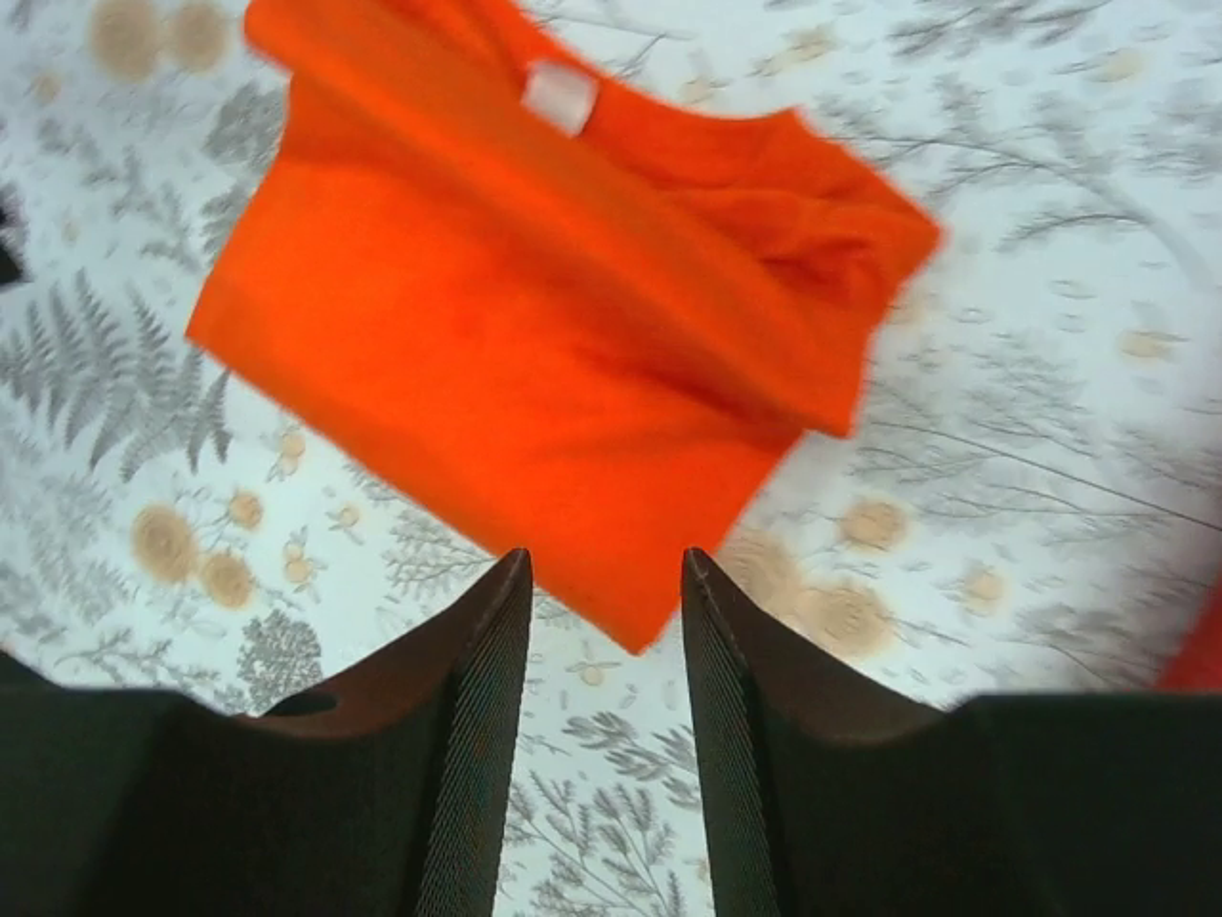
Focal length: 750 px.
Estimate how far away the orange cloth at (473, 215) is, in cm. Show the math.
Real span ≈ 23.2 cm
Endpoints: (291, 88), (795, 440)
Apparent span = √((795 − 291)² + (440 − 88)²) = 615 px
Depth = focal length × real span / apparent span = 750 × 23.2 / 615 = 28.3 cm
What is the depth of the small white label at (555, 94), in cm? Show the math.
Real span ≈ 2.8 cm
Endpoints: (528, 80), (591, 112)
Apparent span = √((591 − 528)² + (112 − 80)²) = 71 px
Depth = focal length × real span / apparent span = 750 × 2.8 / 71 = 29.6 cm
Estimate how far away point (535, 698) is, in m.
0.333
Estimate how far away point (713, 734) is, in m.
0.096
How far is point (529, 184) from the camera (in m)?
0.230
